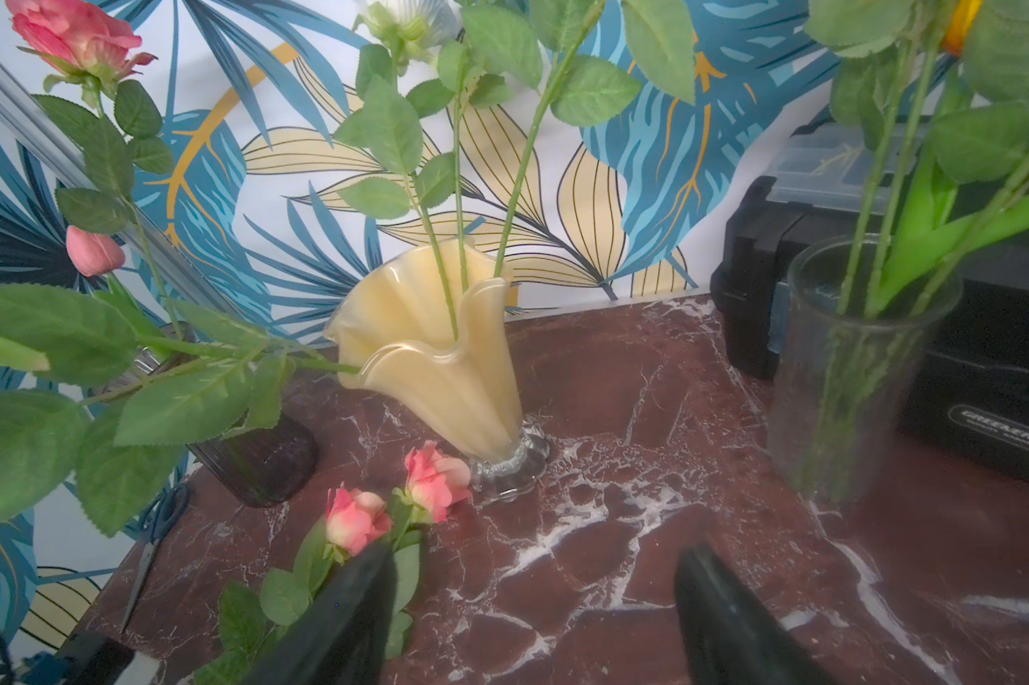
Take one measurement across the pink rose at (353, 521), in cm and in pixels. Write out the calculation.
True size ~ 6.2 cm
Endpoints: (327, 519), (391, 526)
Size in the image = sqrt((391 - 327)**2 + (526 - 519)**2) = 64 px
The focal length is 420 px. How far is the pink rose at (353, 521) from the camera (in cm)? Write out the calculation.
Depth = focal length * true size / size in the image = 420 * 6.2 / 64 = 40.7 cm
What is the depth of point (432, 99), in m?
0.335
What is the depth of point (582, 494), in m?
0.410
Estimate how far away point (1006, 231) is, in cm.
20.2
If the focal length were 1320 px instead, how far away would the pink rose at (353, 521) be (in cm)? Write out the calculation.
Depth = focal length * true size / size in the image = 1320 * 6.2 / 64 = 127.9 cm
